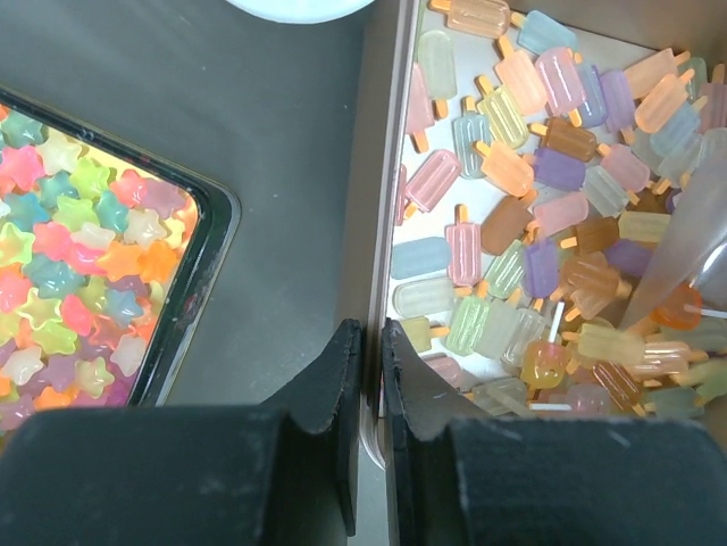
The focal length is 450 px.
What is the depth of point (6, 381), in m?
0.23
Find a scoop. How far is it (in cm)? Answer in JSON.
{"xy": [695, 232], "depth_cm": 21.2}
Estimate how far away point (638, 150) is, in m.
0.22
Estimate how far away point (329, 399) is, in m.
0.08
